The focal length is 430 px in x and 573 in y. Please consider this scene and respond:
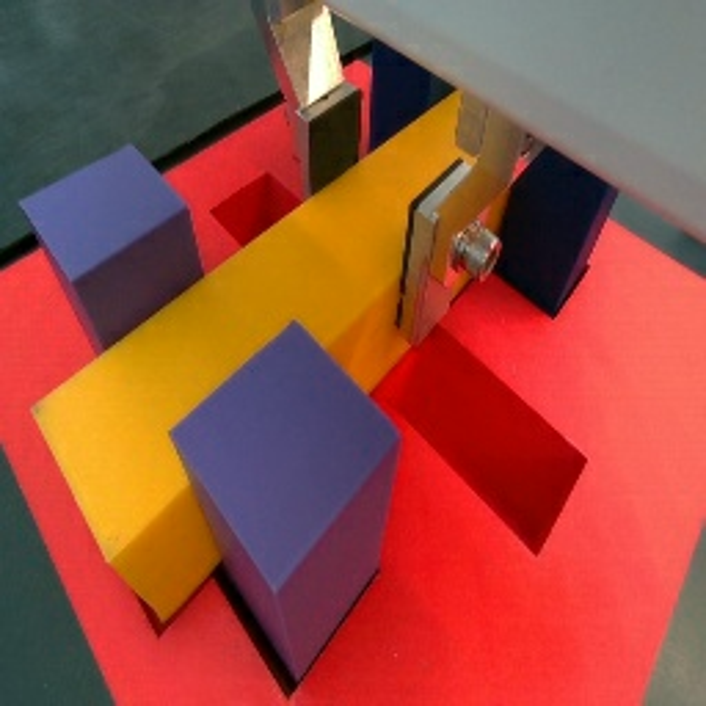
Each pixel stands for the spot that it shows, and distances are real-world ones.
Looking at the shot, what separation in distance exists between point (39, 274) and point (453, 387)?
168 millimetres

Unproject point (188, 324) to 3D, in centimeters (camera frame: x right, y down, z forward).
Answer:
(-4.0, -0.6, 11.1)

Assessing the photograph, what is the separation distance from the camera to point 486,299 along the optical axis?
0.561ft

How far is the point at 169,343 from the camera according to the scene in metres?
0.108

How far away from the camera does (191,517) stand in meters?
0.095

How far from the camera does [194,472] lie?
7.5 cm

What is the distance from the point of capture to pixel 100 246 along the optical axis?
10.0 centimetres

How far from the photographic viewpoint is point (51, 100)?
10.14 inches

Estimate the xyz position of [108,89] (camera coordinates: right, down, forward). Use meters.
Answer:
(-0.151, -0.128, 0.274)

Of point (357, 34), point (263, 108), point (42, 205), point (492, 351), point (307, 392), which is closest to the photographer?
point (307, 392)

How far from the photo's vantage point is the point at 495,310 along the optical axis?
168 millimetres

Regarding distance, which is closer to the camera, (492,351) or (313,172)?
(313,172)

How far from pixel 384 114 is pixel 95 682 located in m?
0.199

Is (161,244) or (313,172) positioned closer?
(161,244)

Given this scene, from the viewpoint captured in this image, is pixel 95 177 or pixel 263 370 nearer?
pixel 263 370

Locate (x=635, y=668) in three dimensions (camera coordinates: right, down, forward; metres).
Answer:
(0.075, 0.060, 0.110)

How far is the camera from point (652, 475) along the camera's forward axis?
0.136 meters

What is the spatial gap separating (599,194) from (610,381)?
0.168ft

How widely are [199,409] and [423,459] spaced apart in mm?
79

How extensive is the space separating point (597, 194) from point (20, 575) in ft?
0.760

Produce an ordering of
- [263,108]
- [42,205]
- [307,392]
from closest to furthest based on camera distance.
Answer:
[307,392]
[42,205]
[263,108]

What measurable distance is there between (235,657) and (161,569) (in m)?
0.028

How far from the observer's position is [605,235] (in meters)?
0.192
